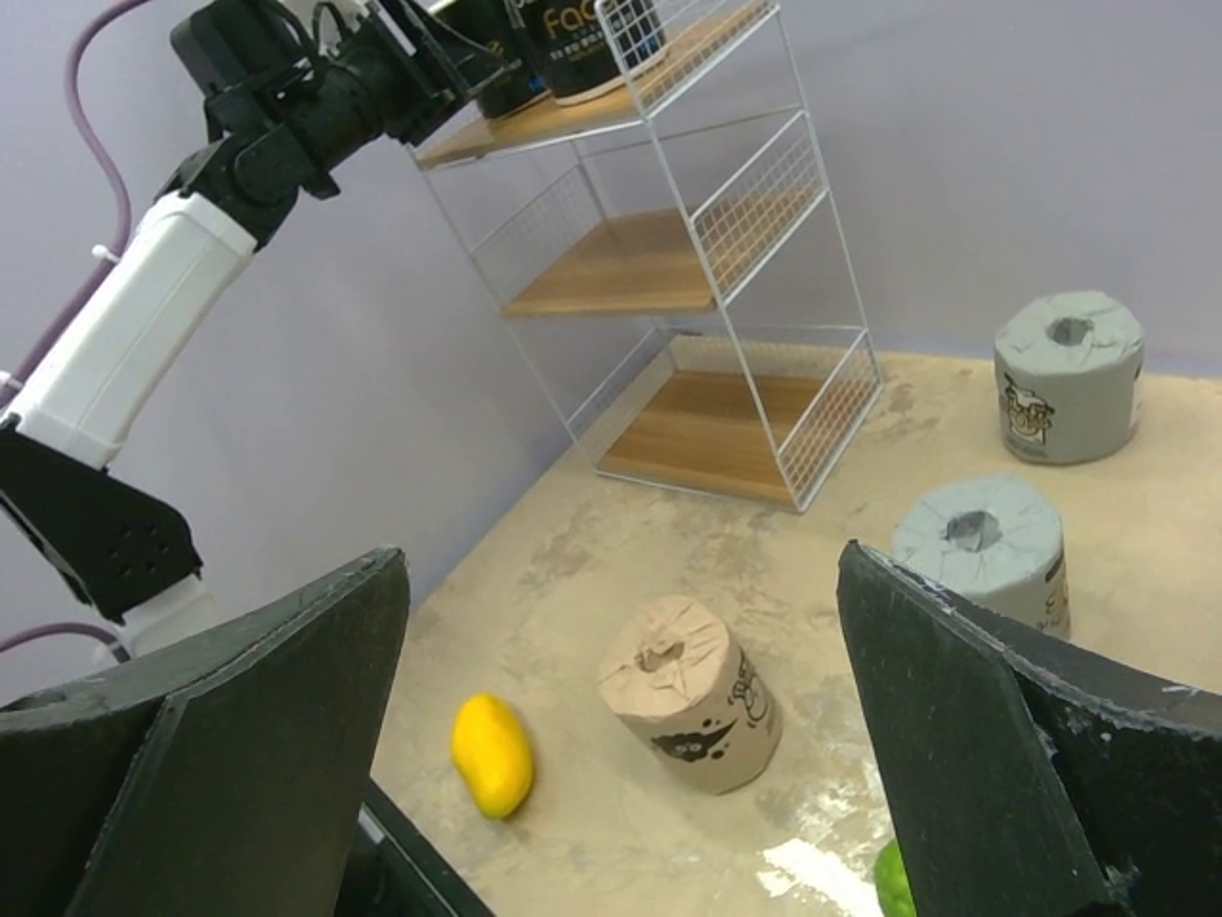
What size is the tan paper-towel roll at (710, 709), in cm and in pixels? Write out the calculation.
Actual size ~ 14.6 cm
Endpoints: (628, 627), (765, 765)
Size in pixels = sqrt((765 - 628)**2 + (765 - 627)**2) = 194 px
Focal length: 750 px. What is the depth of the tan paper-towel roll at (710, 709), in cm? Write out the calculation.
Depth = focal length * actual size / size in pixels = 750 * 14.6 / 194 = 56.4 cm
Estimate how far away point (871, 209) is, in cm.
77.9
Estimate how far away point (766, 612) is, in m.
0.680
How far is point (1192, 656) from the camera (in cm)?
49.9
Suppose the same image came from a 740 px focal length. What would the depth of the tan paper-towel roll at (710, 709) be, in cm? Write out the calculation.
Depth = focal length * actual size / size in pixels = 740 * 14.6 / 194 = 55.7 cm
